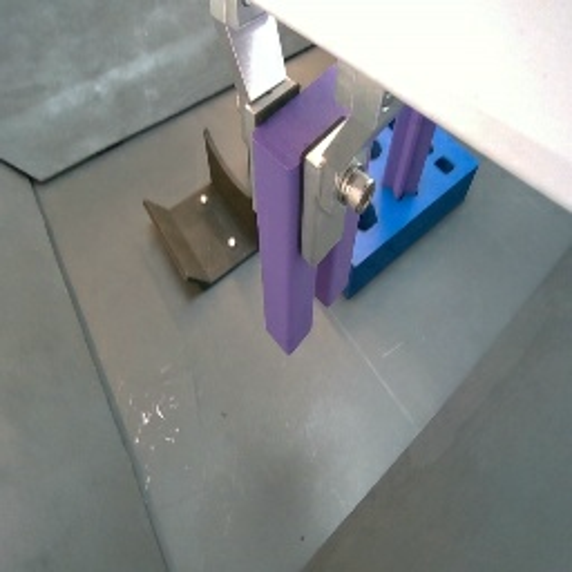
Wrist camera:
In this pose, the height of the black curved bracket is 5.0 cm.
